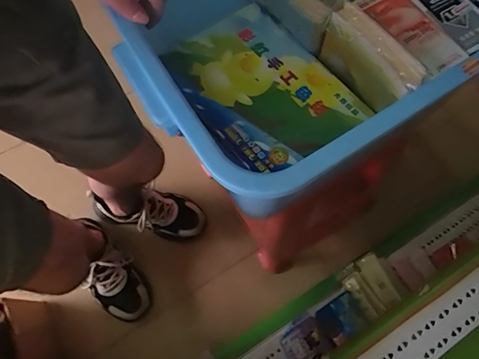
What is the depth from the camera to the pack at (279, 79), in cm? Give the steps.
Edges: (224, 18), (312, 153)
Actual size parallel to the image plane ≈ 22.2 cm
Size in the image = √((312 - 224)² + (153 - 18)²) = 161 px
Focal length ≈ 380 px
Depth = focal length · actual size / size in the image = 380 · 22.2 / 161 = 52.4 cm
